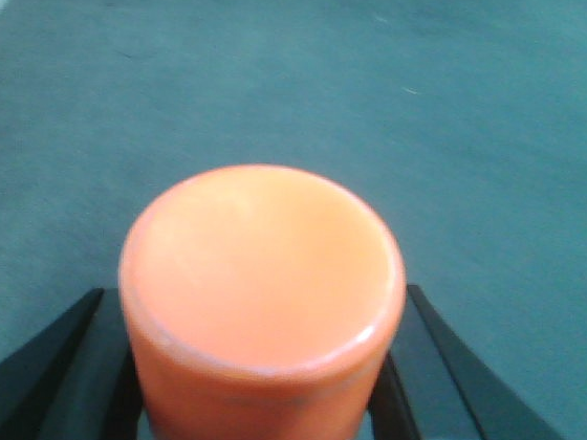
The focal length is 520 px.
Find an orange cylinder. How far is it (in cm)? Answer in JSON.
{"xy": [263, 275], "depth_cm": 8.1}
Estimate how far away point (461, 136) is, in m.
0.435
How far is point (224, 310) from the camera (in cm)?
7.6
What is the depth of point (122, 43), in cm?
51.7
